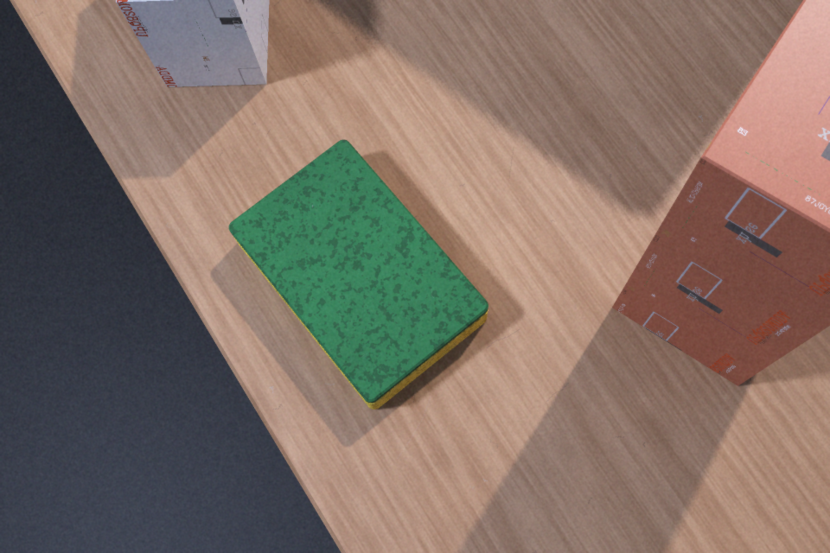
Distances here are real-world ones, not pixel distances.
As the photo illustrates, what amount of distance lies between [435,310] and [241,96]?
0.541ft

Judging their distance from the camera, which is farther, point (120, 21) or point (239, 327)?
point (120, 21)

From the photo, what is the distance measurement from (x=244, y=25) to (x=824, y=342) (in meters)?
0.32

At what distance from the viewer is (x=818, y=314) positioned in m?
0.36

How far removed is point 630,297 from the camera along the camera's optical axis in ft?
1.55

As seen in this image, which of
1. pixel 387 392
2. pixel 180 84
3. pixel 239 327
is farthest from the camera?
pixel 180 84

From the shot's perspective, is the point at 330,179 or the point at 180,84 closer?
the point at 330,179

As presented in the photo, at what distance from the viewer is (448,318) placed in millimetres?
476

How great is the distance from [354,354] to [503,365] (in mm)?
75

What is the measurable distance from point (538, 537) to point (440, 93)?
0.763 ft

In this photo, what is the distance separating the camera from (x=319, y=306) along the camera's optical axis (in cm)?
48.0

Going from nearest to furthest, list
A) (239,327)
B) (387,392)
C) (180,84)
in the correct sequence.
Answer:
1. (387,392)
2. (239,327)
3. (180,84)

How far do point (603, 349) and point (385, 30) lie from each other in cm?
20.8

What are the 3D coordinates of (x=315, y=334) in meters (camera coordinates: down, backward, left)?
(0.027, -0.476, 0.047)

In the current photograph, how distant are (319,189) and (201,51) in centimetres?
9.3

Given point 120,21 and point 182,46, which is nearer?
point 182,46

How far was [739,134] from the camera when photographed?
320 millimetres

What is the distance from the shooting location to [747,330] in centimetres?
41.9

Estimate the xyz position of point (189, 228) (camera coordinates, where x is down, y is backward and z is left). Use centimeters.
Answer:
(-2.5, -52.2, 11.6)

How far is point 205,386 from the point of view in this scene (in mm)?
1372

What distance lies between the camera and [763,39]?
0.54 meters

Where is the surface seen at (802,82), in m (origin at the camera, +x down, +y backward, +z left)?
(-0.062, -0.324, -0.124)

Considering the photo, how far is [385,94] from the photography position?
53.8 centimetres
